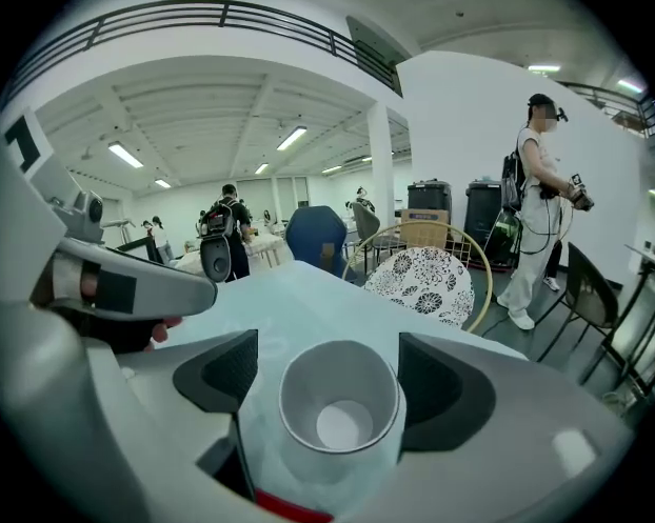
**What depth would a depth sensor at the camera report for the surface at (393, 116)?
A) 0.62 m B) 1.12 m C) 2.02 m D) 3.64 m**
C

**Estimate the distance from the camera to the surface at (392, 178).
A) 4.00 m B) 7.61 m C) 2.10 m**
C

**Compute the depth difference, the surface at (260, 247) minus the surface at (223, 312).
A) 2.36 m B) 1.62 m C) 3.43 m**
B

